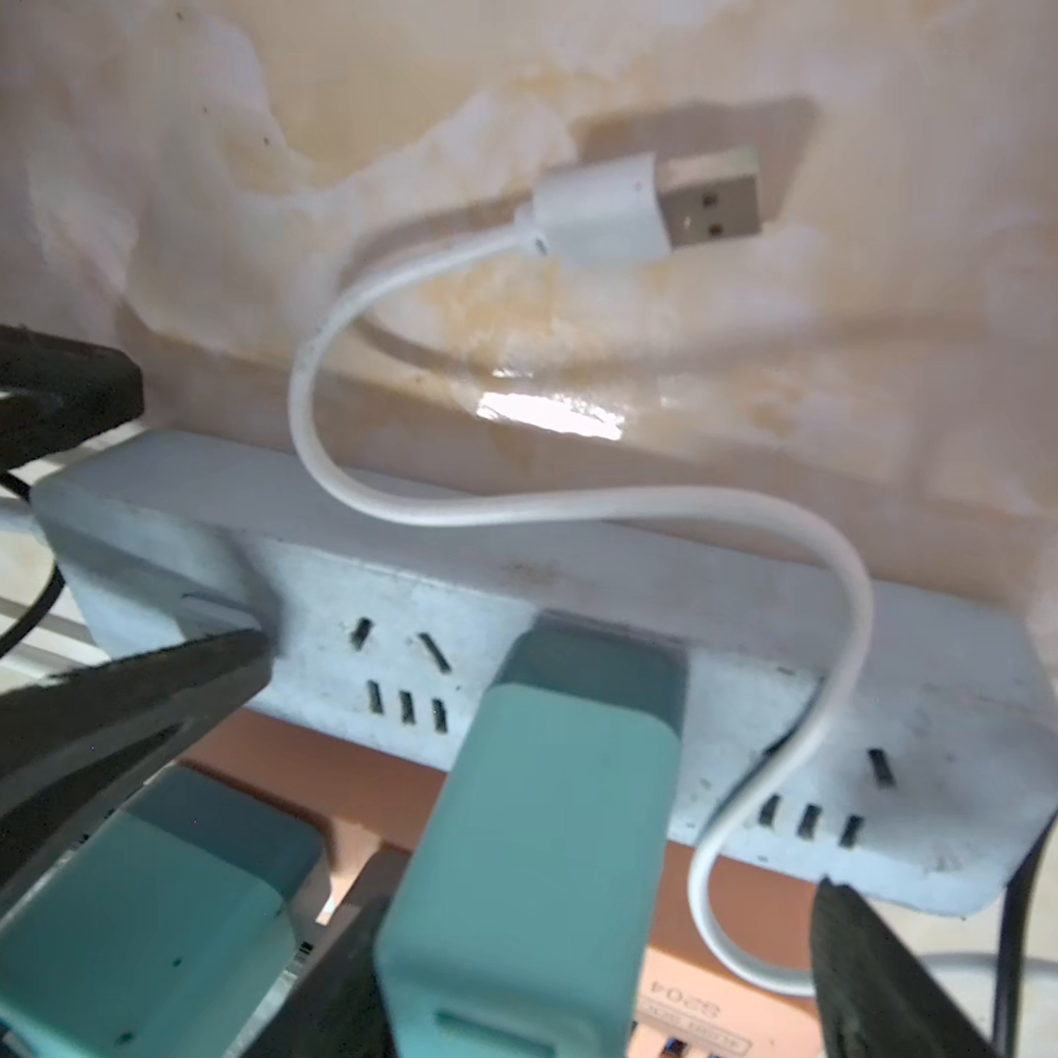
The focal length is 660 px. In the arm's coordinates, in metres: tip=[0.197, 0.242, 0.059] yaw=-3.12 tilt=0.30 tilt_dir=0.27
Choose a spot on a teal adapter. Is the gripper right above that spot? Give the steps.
Teal adapter: at (515, 932)
Where the gripper would land: (614, 937)
Error right in the picture ≈ -0.005 m
Error up in the picture ≈ 0.026 m
Picture right, in the arm's axes = (cos(yaw), sin(yaw)) = (cos(-3.12), sin(-3.12)) = (-1.000, -0.022)
Picture up, in the arm's axes = (-sin(yaw), cos(yaw)) = (0.022, -1.000)
Move = error right × picture right + error up × picture up = -0.005 × (-1.000, -0.022) + 0.026 × (0.022, -1.000) = (0.006, -0.026) m
New position = tip + move = (0.197, 0.242) + (0.006, -0.026) = (0.203, 0.216) m
Length of the move = √(0.006² + (-0.026)²) = 0.027 m
Lined up (within 0.02 m)? 0.027 ≥ 0.02, so no
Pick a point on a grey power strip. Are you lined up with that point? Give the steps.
Grey power strip: at (194, 531)
Where the gripper would land: (614, 937)
Error right in the picture ≈ -0.082 m
Error up in the picture ≈ 0.038 m
Picture right, in the arm's axes = (cos(yaw), sin(yaw)) = (cos(-3.12), sin(-3.12)) = (-1.000, -0.022)
Picture up, in the arm's axes = (-sin(yaw), cos(yaw)) = (0.022, -1.000)
Move = error right × picture right + error up × picture up = -0.082 × (-1.000, -0.022) + 0.038 × (0.022, -1.000) = (0.083, -0.036) m
New position = tip + move = (0.197, 0.242) + (0.083, -0.036) = (0.280, 0.206) m
Length of the move = √(0.083² + (-0.036)²) = 0.090 m
Lined up (within 0.02 m)? 0.090 ≥ 0.02, so no
